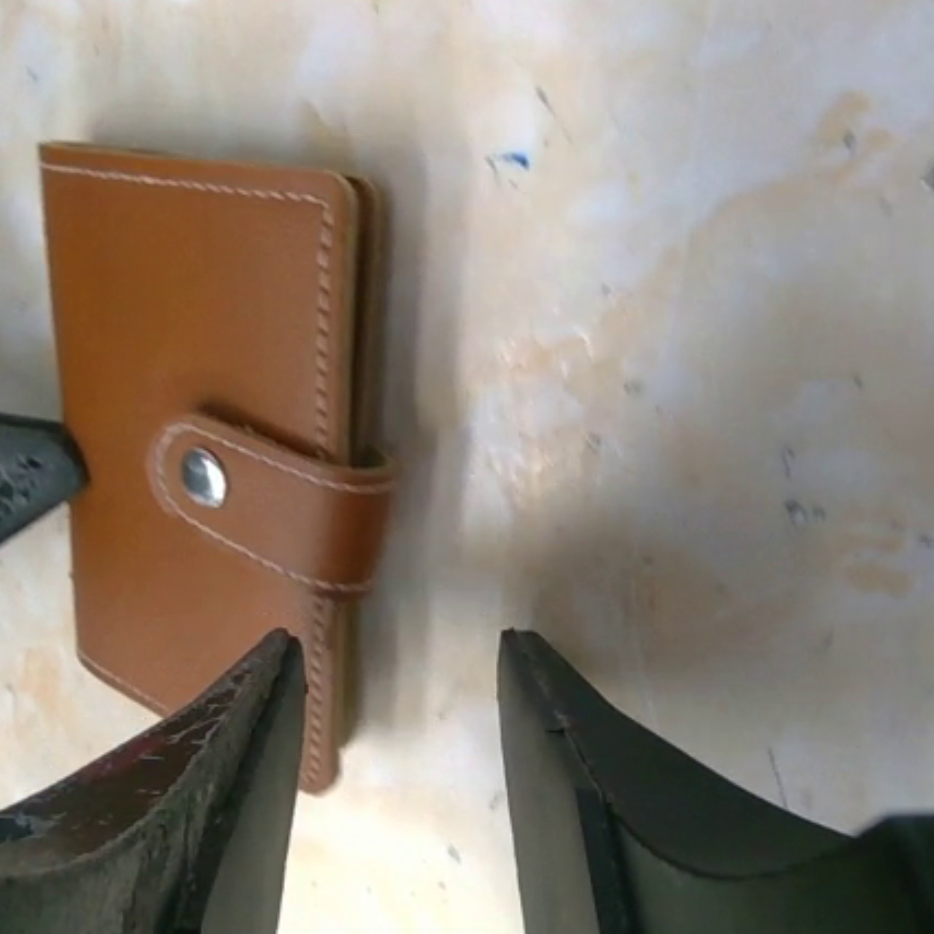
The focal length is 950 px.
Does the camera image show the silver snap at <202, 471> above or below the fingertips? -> Above.
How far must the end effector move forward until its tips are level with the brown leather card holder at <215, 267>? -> 4.6 centimetres.
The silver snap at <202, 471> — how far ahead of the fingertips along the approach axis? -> 2.8 centimetres.
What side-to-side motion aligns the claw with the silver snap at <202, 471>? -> 3.5 centimetres left.
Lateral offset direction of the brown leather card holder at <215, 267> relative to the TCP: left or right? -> Left.
